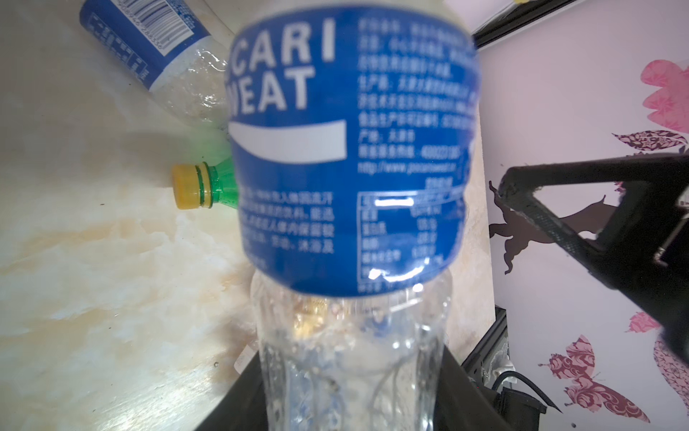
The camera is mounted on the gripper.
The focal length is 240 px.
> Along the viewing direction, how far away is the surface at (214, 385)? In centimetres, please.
20.3 centimetres
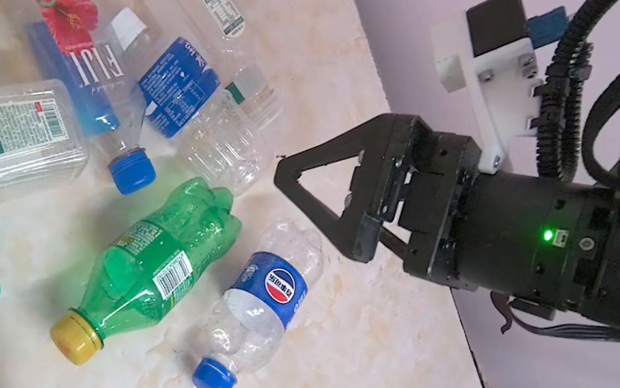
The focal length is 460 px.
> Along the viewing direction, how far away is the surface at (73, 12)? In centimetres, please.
30.2 centimetres
